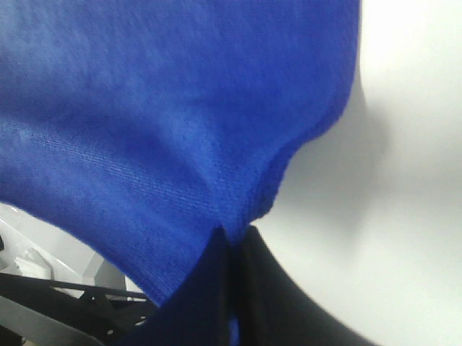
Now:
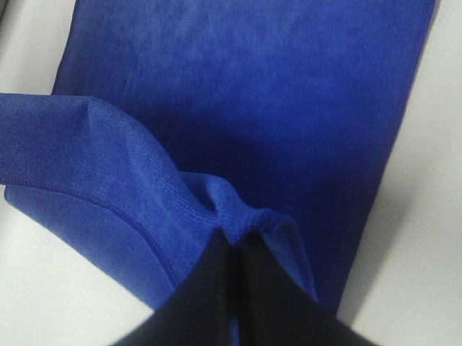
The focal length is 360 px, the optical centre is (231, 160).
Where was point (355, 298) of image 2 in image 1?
out of view
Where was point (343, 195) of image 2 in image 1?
out of view
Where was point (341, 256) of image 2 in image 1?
out of view
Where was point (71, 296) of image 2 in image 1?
out of view
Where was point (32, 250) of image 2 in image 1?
out of view
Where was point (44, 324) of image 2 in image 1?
out of view
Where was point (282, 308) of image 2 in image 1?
on the gripper
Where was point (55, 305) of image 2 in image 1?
out of view
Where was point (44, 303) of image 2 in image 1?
out of view
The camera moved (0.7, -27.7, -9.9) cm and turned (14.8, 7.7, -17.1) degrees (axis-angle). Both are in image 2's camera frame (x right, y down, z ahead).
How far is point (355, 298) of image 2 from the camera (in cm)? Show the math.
Match in image 1: out of view, so can't triangulate
Estimated depth ≈ 19.1 cm
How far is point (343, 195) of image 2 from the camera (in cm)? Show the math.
Match in image 1: out of view, so can't triangulate
Estimated depth ≈ 19.3 cm
